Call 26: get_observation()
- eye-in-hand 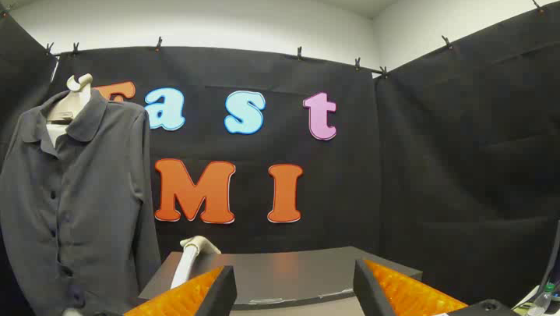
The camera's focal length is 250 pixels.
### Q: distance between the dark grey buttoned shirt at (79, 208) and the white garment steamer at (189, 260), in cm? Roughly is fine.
27

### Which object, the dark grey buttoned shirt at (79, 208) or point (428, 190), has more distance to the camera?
point (428, 190)

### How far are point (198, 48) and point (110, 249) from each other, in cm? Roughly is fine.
133

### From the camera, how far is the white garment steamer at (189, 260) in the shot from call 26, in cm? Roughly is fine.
44

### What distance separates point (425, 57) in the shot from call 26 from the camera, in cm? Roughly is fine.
120

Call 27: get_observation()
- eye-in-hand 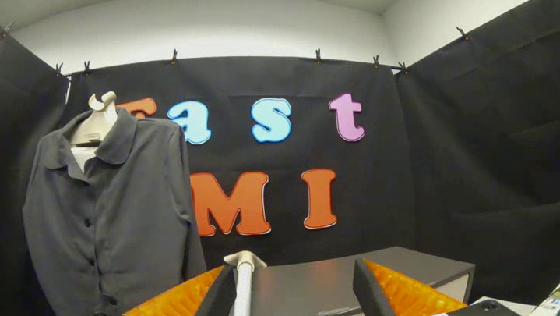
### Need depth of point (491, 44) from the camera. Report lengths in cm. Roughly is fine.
77

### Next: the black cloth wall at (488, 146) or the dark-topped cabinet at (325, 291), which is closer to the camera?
dark-topped cabinet

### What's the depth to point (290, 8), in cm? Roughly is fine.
213

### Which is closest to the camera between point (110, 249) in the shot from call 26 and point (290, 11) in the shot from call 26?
point (110, 249) in the shot from call 26

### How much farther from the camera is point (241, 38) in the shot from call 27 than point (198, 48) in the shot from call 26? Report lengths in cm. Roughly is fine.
58

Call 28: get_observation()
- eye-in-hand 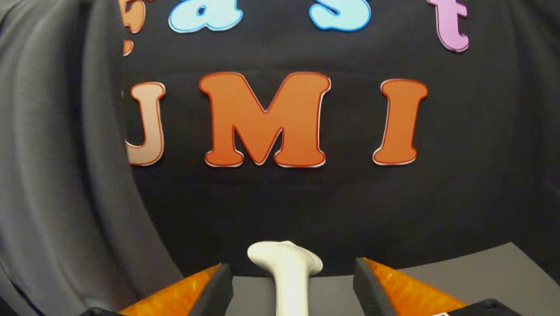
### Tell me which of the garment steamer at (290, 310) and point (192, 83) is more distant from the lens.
point (192, 83)

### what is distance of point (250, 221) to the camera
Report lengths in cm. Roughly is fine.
88

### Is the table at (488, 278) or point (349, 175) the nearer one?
table at (488, 278)

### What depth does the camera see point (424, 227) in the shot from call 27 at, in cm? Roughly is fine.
128

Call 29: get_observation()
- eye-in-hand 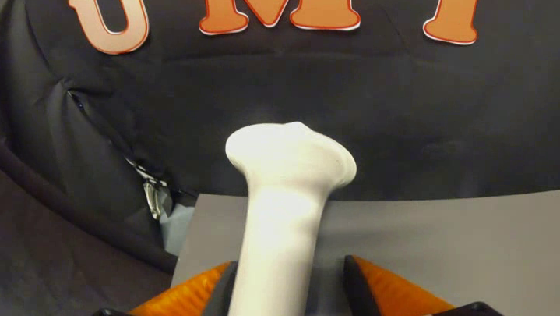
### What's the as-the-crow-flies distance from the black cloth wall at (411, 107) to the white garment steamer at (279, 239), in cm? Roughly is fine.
70

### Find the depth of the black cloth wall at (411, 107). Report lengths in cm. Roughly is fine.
67

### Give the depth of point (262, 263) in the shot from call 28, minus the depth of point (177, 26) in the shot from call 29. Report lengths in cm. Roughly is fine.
-15

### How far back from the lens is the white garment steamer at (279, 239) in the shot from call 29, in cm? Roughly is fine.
14

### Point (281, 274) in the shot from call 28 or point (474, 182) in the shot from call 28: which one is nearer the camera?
point (281, 274) in the shot from call 28

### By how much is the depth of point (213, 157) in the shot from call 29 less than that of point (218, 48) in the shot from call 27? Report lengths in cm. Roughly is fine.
97

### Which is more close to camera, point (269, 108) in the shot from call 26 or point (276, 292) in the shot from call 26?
point (276, 292) in the shot from call 26

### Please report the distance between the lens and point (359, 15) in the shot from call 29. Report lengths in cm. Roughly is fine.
49

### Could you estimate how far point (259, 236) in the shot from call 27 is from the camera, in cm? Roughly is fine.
115

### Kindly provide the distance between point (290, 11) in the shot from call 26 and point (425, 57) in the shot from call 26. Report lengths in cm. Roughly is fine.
155

